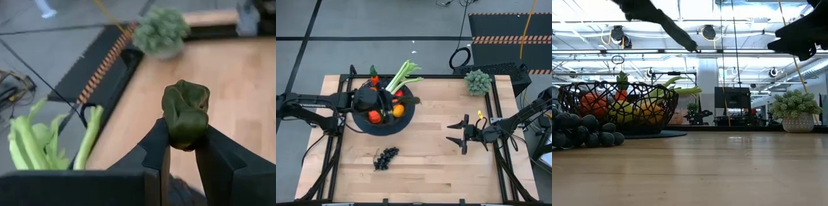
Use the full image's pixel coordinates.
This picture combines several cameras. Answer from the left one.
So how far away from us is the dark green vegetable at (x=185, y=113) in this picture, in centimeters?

About 9 cm.

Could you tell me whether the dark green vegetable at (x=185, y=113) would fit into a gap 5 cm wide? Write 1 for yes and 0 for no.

1

